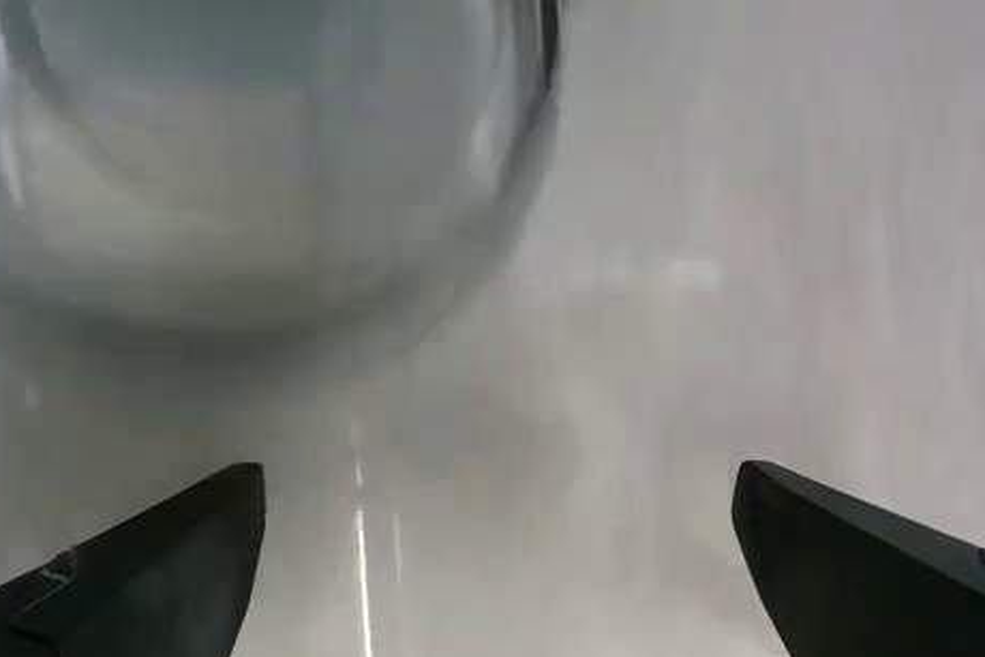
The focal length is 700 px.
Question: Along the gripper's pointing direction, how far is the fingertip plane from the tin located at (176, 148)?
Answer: 1.8 cm

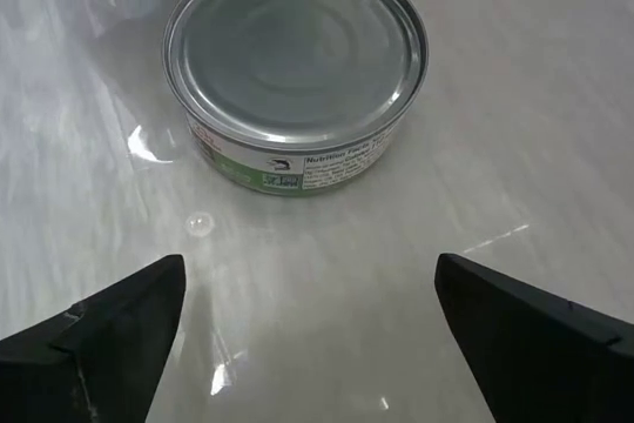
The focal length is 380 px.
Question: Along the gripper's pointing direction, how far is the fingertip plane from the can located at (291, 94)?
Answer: 3.4 cm

